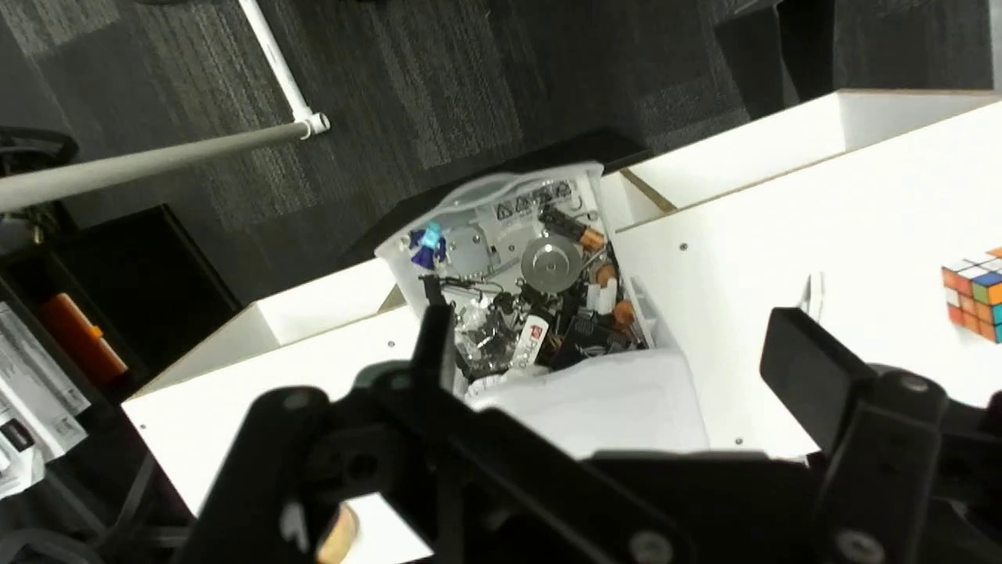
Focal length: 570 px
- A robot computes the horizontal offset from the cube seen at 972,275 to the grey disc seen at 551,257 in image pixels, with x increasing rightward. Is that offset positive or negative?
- Negative.
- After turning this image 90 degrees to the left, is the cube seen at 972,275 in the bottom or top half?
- Top.
